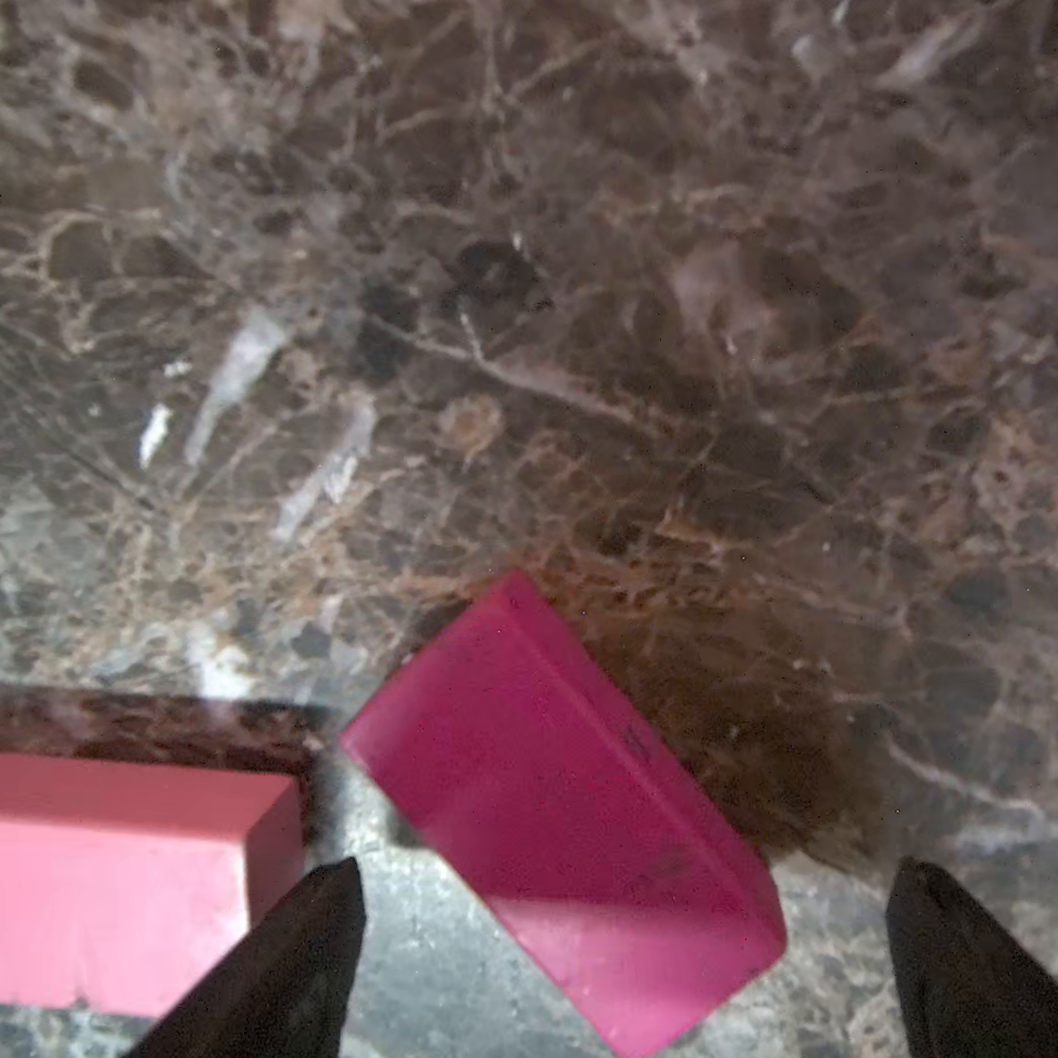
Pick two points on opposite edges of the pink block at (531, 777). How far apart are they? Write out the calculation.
True size ≈ 6.0 cm
Edges: (425, 649), (719, 1004)
Size in the image = sqrt((719 - 425)^2 + (1004 - 649)^2) = 461 px
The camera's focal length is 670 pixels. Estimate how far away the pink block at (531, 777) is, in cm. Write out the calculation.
Distance from the camera = focal length * true size / size in the image = 670 * 6.0 / 461 = 8.7 cm
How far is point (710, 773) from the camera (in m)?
0.102
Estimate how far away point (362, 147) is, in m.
0.088
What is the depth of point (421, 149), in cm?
8.8
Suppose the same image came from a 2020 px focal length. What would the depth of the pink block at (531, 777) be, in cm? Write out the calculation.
Distance from the camera = focal length * true size / size in the image = 2020 * 6.0 / 461 = 26.3 cm
